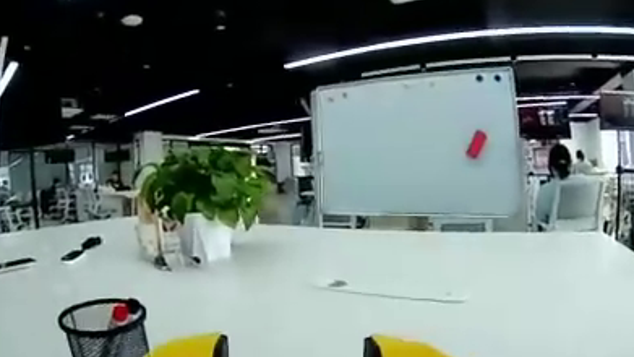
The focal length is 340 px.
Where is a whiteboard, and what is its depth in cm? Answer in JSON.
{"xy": [393, 137], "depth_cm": 138.9}
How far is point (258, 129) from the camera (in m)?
5.882
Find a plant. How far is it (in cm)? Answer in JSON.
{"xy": [216, 184], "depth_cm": 79.4}
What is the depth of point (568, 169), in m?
1.716
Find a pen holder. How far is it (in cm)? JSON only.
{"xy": [107, 346], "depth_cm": 23.7}
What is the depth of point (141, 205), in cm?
96.0
